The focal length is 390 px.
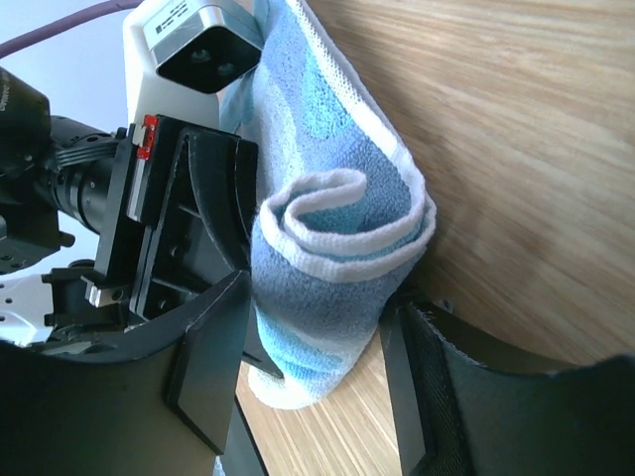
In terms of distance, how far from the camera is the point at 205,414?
95 mm

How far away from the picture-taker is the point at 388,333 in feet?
0.441

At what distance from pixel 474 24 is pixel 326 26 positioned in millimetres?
82

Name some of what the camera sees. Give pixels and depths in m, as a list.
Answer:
- blue towel [327,249]: 0.111 m

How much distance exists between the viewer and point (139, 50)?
173 mm

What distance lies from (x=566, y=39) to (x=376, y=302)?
83 millimetres

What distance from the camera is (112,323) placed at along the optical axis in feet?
1.453

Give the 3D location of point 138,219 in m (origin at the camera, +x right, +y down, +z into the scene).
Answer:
(-0.083, -0.008, 0.178)

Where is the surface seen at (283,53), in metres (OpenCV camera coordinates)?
(-0.015, -0.080, 0.167)

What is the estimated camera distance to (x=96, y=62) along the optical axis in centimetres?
58.5

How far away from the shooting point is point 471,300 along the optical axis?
0.388 ft

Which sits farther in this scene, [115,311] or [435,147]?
[115,311]

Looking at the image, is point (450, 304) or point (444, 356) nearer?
point (444, 356)

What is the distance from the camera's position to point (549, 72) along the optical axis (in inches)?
3.65

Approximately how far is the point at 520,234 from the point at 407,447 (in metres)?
0.065

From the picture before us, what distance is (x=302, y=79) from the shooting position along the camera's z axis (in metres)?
0.157

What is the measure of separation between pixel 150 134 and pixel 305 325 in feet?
0.372

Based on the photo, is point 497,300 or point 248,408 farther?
point 248,408
